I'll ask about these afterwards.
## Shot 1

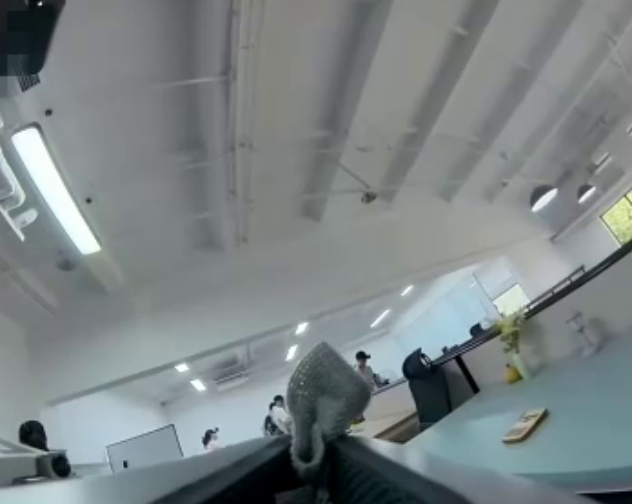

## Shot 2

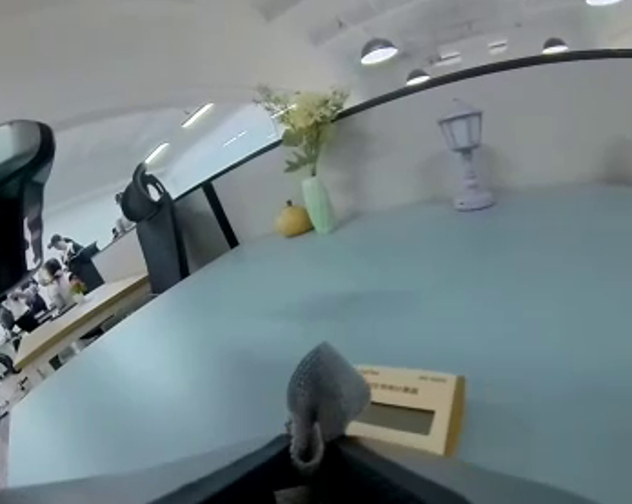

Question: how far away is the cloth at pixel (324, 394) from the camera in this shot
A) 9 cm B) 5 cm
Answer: A) 9 cm

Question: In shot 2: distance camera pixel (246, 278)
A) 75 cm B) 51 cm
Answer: B) 51 cm

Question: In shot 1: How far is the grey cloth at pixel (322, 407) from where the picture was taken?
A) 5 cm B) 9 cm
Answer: B) 9 cm

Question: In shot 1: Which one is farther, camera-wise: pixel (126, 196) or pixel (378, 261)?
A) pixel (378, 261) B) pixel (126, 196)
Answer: A) pixel (378, 261)

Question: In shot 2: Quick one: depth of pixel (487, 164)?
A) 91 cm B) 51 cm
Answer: B) 51 cm

